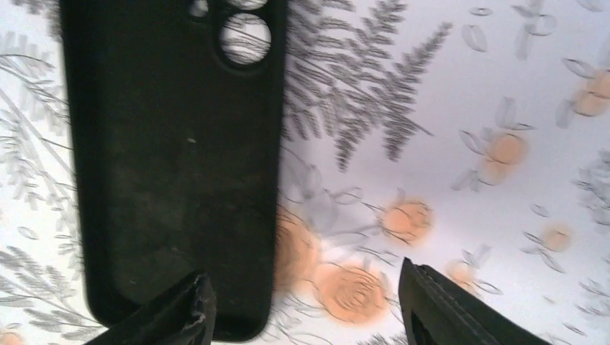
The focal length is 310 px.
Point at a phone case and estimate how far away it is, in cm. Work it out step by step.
Pixel: (176, 108)
Edges: (75, 170), (277, 170)
Size in the image = 277 − 75 = 202 px
Physical size ≈ 7.9 cm
Distance from the camera = focal length × physical size ÷ size in the image = 310 × 7.9 ÷ 202 = 12.1 cm
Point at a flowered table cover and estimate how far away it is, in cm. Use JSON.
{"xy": [445, 144], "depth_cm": 11.3}
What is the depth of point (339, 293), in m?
0.131
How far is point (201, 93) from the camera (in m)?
0.112
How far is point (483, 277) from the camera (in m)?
0.125
